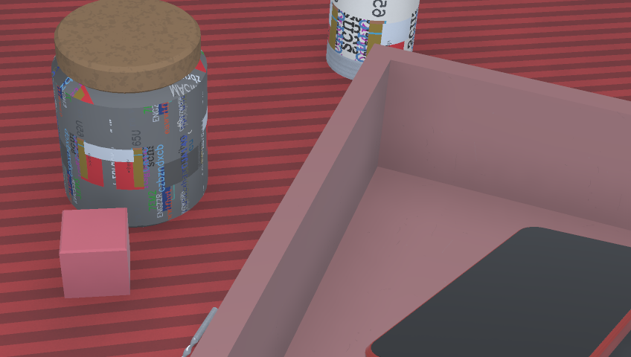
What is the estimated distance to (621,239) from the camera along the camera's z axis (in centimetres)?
55.9

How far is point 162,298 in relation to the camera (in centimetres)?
50.8

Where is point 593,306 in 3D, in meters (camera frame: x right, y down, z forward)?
(0.107, 0.049, 0.400)

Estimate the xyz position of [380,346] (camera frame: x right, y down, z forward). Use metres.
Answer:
(0.023, 0.060, 0.370)

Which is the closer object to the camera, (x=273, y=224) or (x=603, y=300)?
(x=603, y=300)

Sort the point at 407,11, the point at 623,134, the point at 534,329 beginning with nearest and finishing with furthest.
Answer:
1. the point at 534,329
2. the point at 623,134
3. the point at 407,11

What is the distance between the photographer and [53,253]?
0.528 metres

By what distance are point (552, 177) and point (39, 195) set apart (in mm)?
279

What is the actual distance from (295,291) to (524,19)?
0.363 metres

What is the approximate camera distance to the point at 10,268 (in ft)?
1.700

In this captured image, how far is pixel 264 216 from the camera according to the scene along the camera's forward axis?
1.841 ft

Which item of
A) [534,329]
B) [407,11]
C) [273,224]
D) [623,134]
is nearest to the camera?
[534,329]

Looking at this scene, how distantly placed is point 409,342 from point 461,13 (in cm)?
42.5

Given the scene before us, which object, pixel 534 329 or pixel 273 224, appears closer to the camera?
pixel 534 329

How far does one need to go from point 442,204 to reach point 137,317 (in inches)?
7.12

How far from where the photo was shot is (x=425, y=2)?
76.0 cm

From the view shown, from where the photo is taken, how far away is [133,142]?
506 mm

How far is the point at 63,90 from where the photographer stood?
501 millimetres

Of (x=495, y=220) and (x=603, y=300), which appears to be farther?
(x=495, y=220)

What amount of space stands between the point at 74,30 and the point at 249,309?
0.186 metres

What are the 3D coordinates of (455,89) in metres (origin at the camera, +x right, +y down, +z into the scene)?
(0.074, -0.047, 0.550)

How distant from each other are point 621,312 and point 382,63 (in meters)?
0.207

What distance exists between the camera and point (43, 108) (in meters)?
0.627
